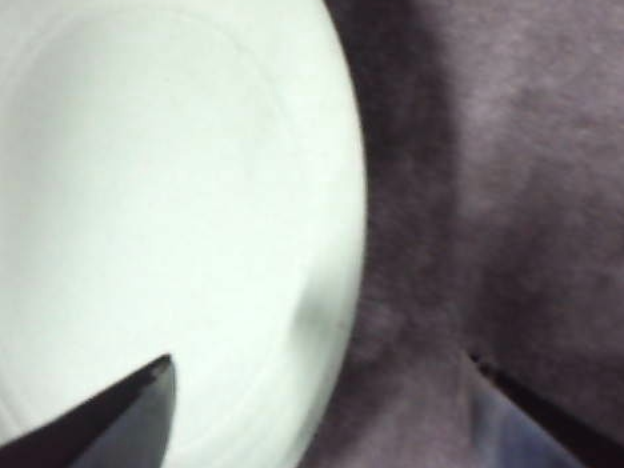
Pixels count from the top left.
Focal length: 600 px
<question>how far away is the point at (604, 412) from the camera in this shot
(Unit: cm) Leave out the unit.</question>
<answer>11.9</answer>
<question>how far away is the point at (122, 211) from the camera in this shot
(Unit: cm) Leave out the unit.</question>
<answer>19.0</answer>
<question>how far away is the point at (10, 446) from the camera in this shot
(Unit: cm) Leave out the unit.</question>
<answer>8.9</answer>
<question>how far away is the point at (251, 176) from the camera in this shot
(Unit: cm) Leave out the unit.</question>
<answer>16.5</answer>
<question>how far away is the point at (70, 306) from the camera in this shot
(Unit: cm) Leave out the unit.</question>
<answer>19.9</answer>
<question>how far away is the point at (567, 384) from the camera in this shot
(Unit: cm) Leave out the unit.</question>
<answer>12.3</answer>
